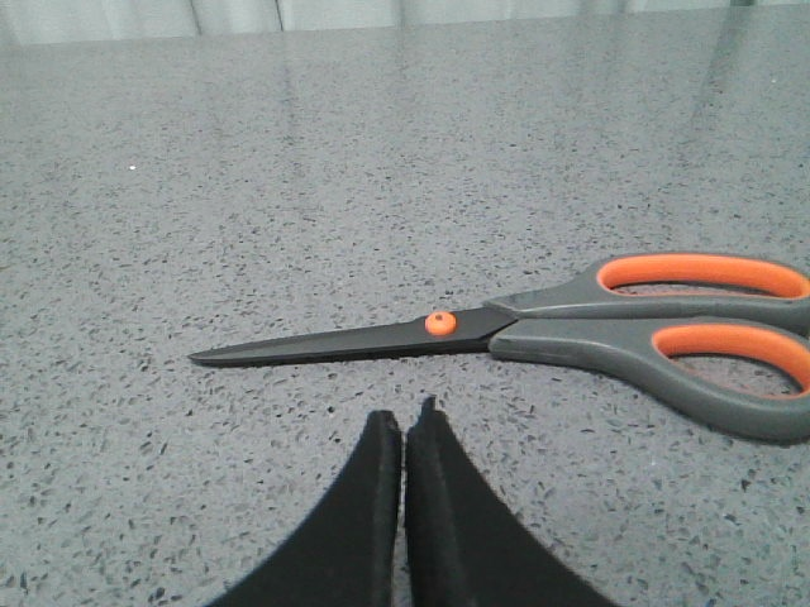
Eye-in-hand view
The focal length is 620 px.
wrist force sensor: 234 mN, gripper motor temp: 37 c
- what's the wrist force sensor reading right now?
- the wrist force sensor reads 234 mN.
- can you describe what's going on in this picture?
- a pair of scissors with grey and orange handles and dark blades is lying closed on a speckled grey surface. two dark gripper fingers poke in from the bottom of the view. the rest of the surface is pretty much empty.
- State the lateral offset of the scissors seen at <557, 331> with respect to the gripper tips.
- Roughly 1.9 in to the right for the scissors seen at <557, 331>.
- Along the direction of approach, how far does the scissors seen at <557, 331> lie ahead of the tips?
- 3.1 in or so.
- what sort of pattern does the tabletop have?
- fine speckles, like granite
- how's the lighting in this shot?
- it's soft and even, with no harsh shadows.
